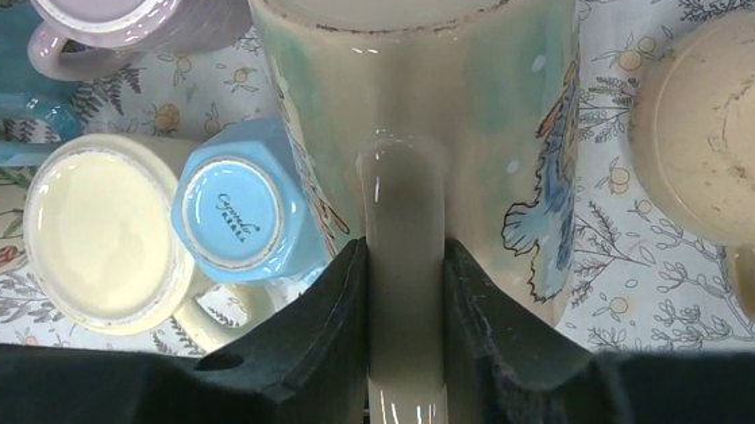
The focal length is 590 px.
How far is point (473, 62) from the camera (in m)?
0.111
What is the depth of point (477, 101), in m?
0.119
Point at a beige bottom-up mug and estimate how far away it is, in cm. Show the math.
Position in the image: (123, 282)
Endpoints: (82, 136), (168, 318)
Size in pixels = √((168 - 82)² + (318 - 136)²) = 201 px
Physical size ≈ 9.8 cm
Depth = focal length · physical size / size in pixels = 590 · 9.8 / 201 = 28.8 cm
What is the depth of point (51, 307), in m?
0.400
